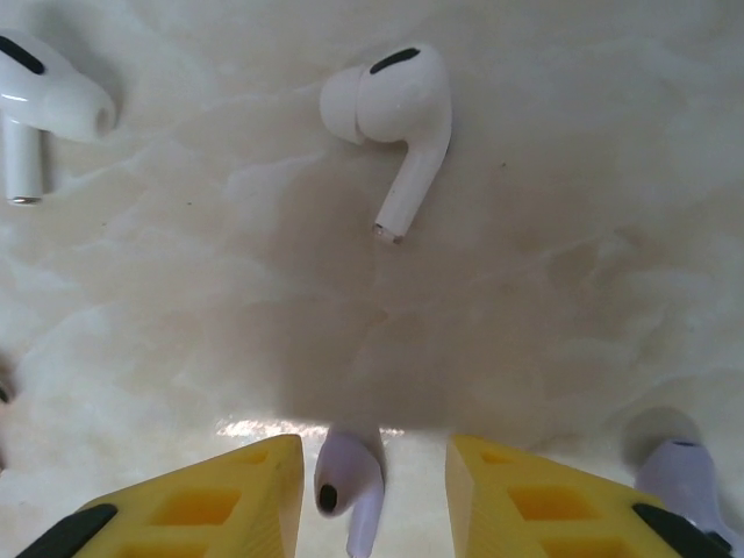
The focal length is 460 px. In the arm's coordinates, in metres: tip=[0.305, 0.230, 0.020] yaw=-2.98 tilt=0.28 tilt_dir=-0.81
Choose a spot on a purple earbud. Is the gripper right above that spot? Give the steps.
Purple earbud: pixel (350, 481)
Where the gripper would land: (381, 433)
Offset right in the picture ≈ -0.006 m
Offset up in the picture ≈ -0.006 m
Picture right, in the arm's axes = (cos(yaw), sin(yaw)) = (cos(-2.98), sin(-2.98)) = (-0.987, -0.161)
Picture up, in the arm's axes = (-sin(yaw), cos(yaw)) = (0.161, -0.987)
Move = offset right · picture right + offset up · picture up = -0.006 · (-0.987, -0.161) + (-0.006) · (0.161, -0.987) = (0.005, 0.007) m
New position = tip + move = (0.305, 0.230) + (0.005, 0.007) = (0.310, 0.237) m
Length of the move = √(0.005² + 0.007²) = 0.009 m
Lined up (within 0.02 m)? 0.009 < 0.02, so yes
